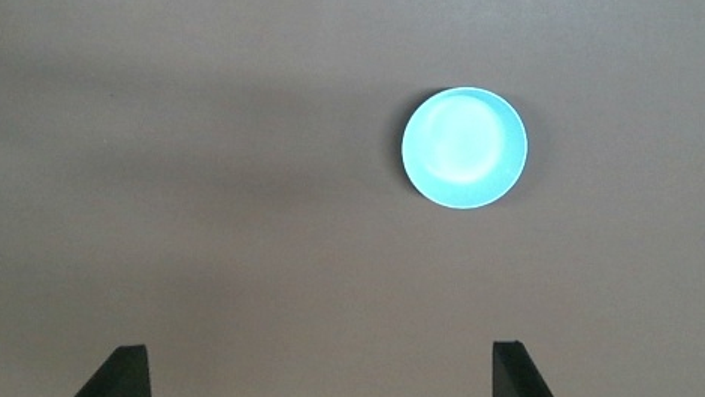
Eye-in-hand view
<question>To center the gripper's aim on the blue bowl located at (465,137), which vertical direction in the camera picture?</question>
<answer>I'd say up.</answer>
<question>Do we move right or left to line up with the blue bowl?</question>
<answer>Right, that's it.</answer>
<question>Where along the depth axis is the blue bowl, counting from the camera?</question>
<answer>Roughly 586 millimetres.</answer>
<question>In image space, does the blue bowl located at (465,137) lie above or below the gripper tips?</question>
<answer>In the shot, the blue bowl located at (465,137) is above the gripper tips.</answer>
